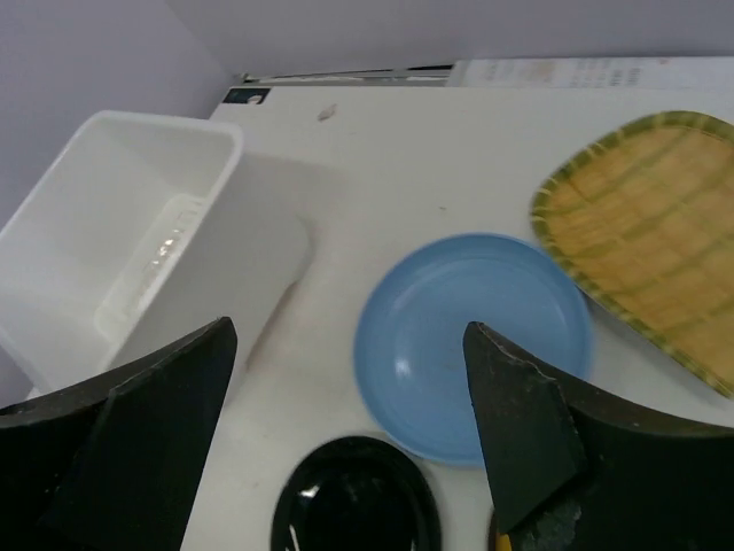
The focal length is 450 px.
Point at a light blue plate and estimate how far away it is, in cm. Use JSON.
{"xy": [496, 280], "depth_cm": 40.0}
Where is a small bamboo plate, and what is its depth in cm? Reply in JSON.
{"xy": [633, 217], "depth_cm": 36.7}
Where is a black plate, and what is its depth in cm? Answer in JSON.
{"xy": [356, 496], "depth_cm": 36.9}
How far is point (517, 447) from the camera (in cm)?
9.7
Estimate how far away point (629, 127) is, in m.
0.374
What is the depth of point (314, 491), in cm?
38.2
